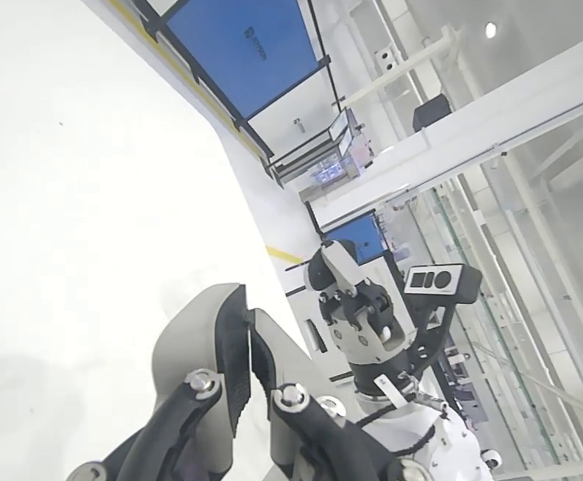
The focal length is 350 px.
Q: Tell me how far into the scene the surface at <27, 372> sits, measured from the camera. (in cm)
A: 15
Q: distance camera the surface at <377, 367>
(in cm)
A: 31
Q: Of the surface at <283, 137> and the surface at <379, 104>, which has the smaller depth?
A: surface at <283, 137>
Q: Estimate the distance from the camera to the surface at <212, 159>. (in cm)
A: 61
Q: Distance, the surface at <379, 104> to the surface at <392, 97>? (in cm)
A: 18
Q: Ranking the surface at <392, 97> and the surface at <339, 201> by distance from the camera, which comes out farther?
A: surface at <392, 97>
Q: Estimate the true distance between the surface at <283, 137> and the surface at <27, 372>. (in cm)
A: 393
